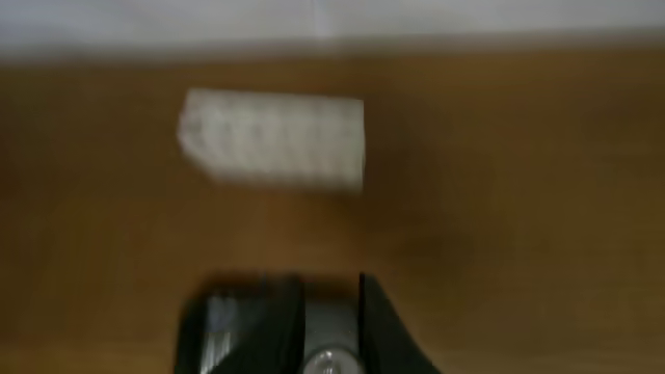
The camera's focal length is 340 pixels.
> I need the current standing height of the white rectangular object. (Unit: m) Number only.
0.092
